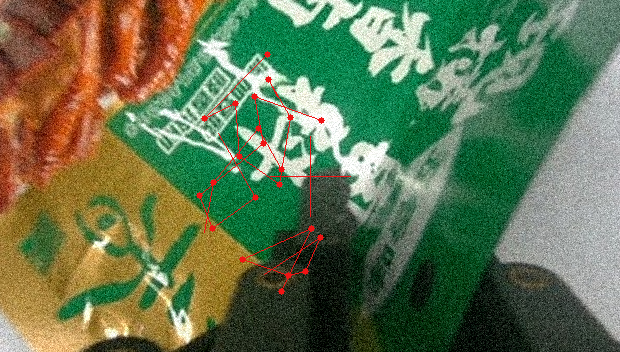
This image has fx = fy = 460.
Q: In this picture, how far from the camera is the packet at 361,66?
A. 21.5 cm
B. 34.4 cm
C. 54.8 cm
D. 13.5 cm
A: D. 13.5 cm
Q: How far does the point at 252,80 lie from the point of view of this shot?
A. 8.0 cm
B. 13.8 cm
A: B. 13.8 cm
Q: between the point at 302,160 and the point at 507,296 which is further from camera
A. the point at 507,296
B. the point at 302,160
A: B. the point at 302,160
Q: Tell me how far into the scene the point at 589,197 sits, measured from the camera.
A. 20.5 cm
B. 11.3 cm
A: B. 11.3 cm
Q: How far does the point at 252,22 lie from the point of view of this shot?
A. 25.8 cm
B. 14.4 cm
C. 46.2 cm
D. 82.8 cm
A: B. 14.4 cm
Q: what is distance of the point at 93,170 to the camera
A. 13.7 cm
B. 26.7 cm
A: A. 13.7 cm
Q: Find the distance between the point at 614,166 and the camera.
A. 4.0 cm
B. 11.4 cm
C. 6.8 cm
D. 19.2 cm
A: B. 11.4 cm
